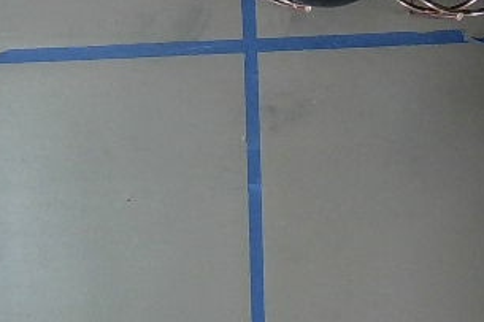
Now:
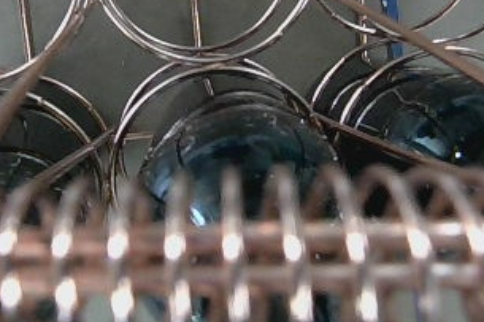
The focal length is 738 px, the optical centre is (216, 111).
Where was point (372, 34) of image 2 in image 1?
out of view
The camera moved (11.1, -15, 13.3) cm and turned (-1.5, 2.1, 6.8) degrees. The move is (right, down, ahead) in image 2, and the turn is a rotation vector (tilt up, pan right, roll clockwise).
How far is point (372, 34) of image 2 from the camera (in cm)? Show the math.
Match in image 1: out of view, so can't triangulate
Depth by eye ≈ 37.6 cm
